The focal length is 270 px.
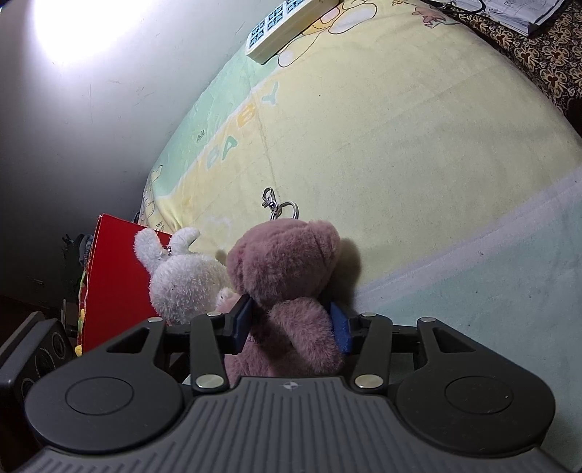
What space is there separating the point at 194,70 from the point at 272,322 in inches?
23.96

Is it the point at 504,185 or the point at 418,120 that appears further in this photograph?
the point at 418,120

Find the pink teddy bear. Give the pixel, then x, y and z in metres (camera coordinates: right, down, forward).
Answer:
(287, 291), at (-0.002, 0.026, 0.126)

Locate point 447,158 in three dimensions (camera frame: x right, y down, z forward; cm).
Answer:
(8.8, -4.4, 13.2)

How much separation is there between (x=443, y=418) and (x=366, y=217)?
0.13 m

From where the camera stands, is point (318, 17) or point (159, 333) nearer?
point (159, 333)

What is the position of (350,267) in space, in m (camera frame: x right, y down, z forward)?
(0.035, 0.019, 0.163)

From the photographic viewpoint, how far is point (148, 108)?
563 millimetres

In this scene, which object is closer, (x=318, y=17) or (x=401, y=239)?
(x=401, y=239)

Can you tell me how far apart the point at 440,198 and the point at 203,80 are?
0.60 m

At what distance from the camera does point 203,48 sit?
0.46 m

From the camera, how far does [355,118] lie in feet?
0.62

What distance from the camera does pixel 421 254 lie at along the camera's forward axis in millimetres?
132

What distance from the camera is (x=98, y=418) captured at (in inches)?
1.40

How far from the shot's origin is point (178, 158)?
1.720 ft

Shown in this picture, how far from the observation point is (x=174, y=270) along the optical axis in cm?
20.8

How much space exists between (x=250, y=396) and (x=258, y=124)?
0.30 meters

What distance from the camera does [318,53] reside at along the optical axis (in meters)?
0.25
